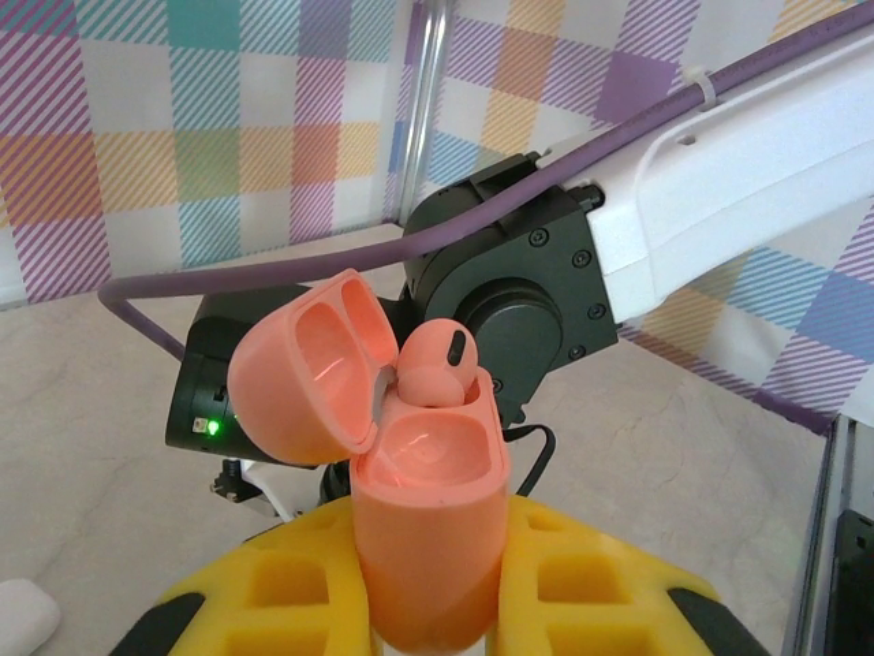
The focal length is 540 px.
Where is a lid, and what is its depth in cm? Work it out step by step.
Position in the image: (322, 422)
Endpoints: (280, 308), (357, 453)
Size in pixels = sqrt((357 - 280)^2 + (453 - 308)^2) = 164 px
Actual size: about 2.1 cm
Distance from the camera = focal length * actual size / size in pixels = 540 * 2.1 / 164 = 6.9 cm
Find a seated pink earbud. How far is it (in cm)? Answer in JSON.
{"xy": [439, 358], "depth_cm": 9.4}
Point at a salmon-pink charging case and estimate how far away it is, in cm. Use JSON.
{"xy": [419, 438], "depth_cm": 7.7}
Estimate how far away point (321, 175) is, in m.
0.822
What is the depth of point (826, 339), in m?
0.662
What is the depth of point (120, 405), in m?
0.457
